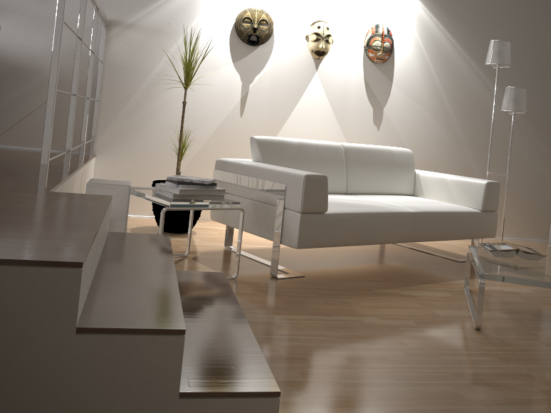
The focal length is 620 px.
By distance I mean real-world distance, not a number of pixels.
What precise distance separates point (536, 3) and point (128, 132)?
377 centimetres

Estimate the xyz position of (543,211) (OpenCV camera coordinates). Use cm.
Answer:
(246, 5, 568)

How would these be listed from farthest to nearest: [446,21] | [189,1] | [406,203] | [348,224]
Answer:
[446,21], [189,1], [406,203], [348,224]

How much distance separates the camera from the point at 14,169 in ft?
10.9

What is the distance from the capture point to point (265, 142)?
152 inches

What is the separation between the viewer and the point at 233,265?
11.9ft

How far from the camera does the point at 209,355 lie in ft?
6.02

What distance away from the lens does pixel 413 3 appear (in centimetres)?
516

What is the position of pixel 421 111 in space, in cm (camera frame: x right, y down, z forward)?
(127, -82, 531)

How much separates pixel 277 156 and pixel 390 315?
136cm

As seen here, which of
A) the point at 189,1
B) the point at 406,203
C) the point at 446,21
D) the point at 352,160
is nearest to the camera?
the point at 406,203

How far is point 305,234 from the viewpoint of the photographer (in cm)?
328

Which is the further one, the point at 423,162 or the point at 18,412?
the point at 423,162

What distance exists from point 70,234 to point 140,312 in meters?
0.32

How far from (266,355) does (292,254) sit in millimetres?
1797

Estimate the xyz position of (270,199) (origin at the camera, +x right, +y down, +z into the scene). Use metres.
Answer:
(-0.02, -0.04, 3.45)

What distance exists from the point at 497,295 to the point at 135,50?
10.3ft

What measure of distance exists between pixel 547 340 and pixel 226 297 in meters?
1.43

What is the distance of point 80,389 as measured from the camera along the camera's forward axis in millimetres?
1539

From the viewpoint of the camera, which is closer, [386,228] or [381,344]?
[381,344]

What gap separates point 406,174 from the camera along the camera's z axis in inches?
181

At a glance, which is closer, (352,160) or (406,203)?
(406,203)

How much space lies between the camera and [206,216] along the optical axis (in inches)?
200
